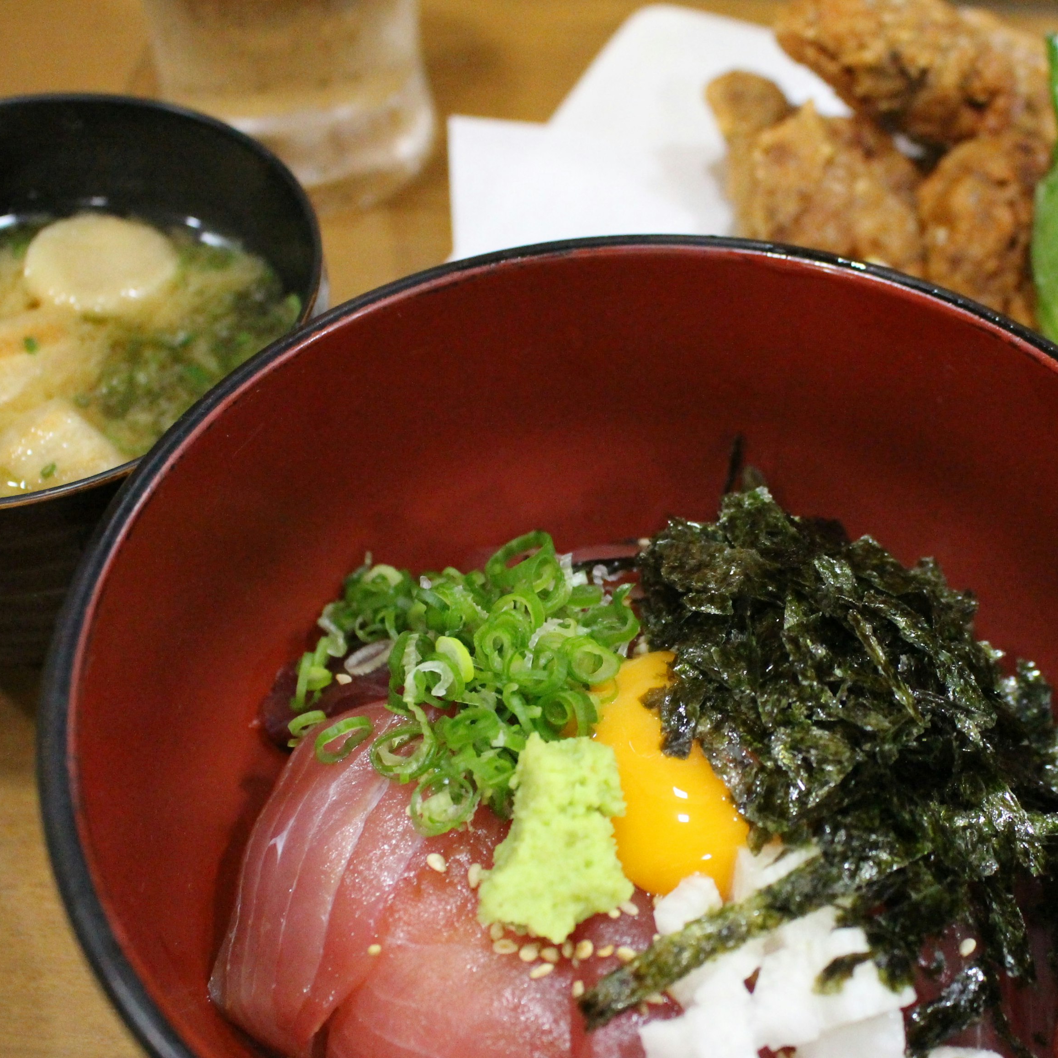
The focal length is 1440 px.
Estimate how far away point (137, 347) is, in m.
0.265
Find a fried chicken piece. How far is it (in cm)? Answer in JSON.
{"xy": [1002, 218], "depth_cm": 32.4}
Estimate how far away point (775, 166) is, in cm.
32.1
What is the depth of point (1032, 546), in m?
0.220
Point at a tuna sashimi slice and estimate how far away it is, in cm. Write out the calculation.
Location: (311, 893)
Opposite edges: (262, 1040), (378, 703)
Size in the image = sqrt((378 - 262)^2 + (1040 - 703)^2) = 356 px
Physical size ≈ 4.7 cm
Distance from the camera = focal length * physical size / size in the image = 1440 * 4.7 / 356 = 19.0 cm
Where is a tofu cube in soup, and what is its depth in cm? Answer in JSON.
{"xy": [20, 360], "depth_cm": 25.5}
